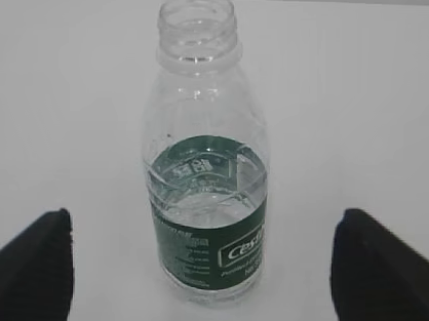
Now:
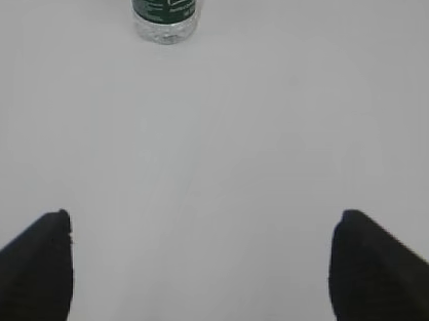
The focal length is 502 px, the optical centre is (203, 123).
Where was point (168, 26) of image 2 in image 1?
[219, 291]
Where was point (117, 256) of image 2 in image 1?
out of view
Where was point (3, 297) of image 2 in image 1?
on the gripper
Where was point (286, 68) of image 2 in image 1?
out of view
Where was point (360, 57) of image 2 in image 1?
out of view
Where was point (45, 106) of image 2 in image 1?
out of view
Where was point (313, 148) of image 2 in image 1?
out of view
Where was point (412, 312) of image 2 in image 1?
on the gripper
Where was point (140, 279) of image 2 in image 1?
out of view
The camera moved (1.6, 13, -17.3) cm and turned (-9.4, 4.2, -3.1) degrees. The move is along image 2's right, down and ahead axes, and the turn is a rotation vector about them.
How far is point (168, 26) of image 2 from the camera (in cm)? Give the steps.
Match in image 1: (219, 291)
Lens distortion: small
Corrected for the turn = (219, 291) rotated by (9.4, -4.2, 3.1) degrees = (176, 203)
Disparity in y = 203 - 26 = 177 px
Pixels from centre = 203 - 123 = 80 px
Depth = (focal length * move down - pixels from centre * move ahead) / disparity = (502 * 13 - 80 * (-17.3)) / 177 = (6526 - (-1384)) / 177 = 7910 / 177 = 44.7 cm
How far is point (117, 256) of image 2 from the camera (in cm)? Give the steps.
Match in image 1: out of view, so can't triangulate
Depth ~ 34.6 cm
